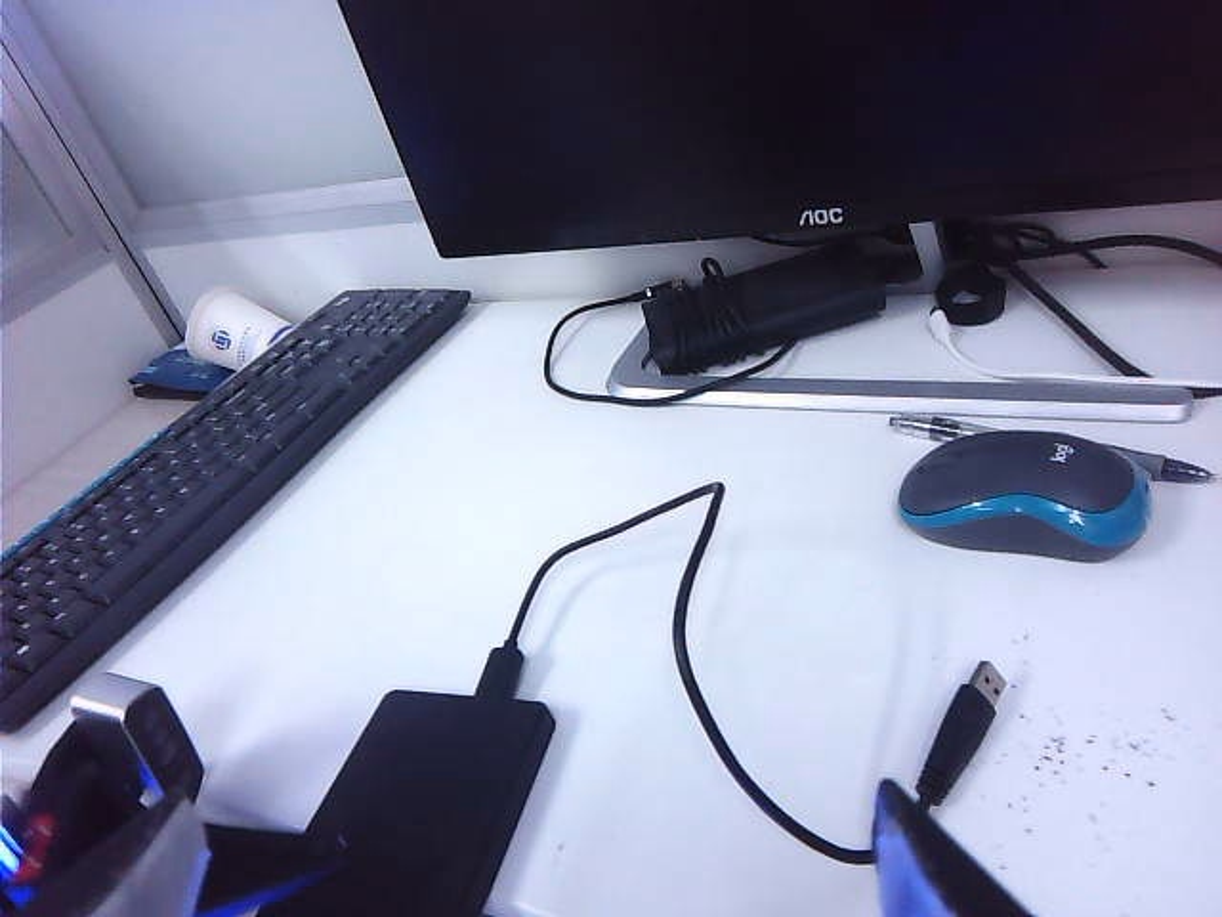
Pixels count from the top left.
[request] Hey, quick question: would the mouse at pixel (1024,491) be narrow enough for the gripper if the fingers open to 8 cm? Reply YES or NO.
[reply] YES
[request] Which way along the image's horizontal axis does the mouse at pixel (1024,491) need to go to meet the keyboard at pixel (96,568)? Reply with left or right.
[reply] Left
